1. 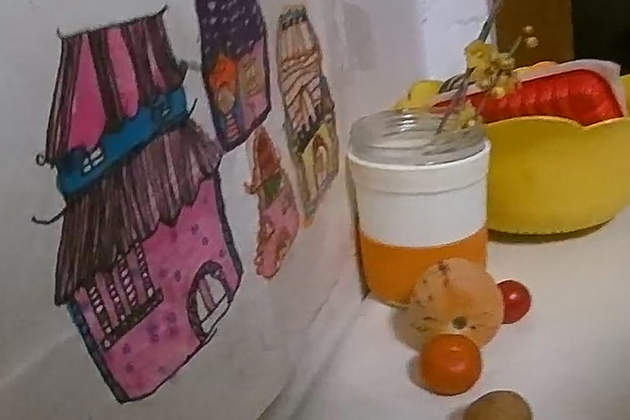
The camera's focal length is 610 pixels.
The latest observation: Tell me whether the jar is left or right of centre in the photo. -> right
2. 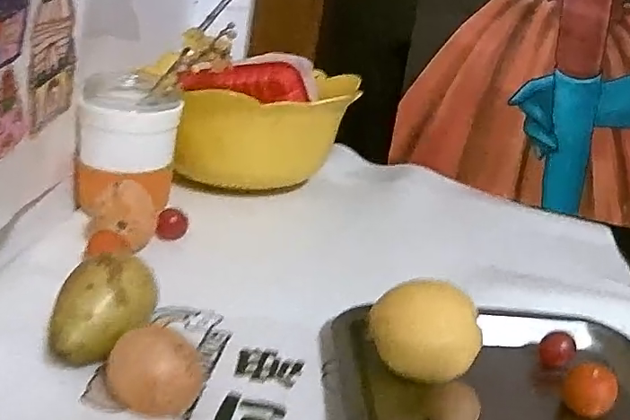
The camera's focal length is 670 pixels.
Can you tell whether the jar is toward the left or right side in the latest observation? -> left
